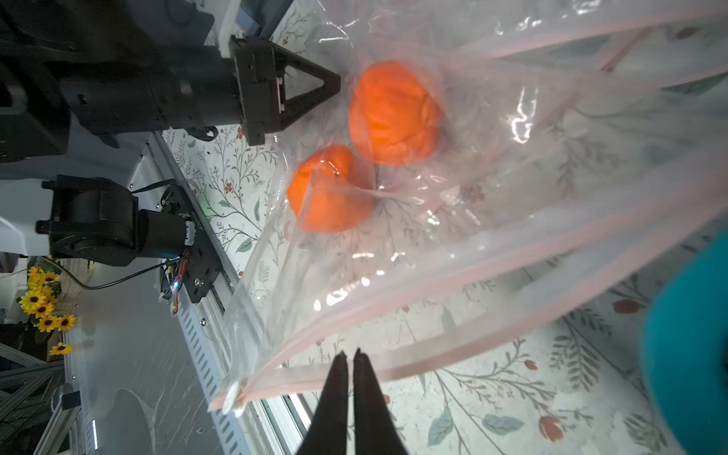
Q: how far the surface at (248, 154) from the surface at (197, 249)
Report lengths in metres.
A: 0.15
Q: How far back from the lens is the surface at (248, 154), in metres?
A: 0.35
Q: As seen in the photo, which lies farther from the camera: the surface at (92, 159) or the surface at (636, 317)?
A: surface at (92, 159)
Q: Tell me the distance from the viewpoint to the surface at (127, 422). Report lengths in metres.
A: 0.41
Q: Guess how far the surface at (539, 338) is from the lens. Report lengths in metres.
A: 0.16
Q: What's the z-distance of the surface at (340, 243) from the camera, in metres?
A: 0.25
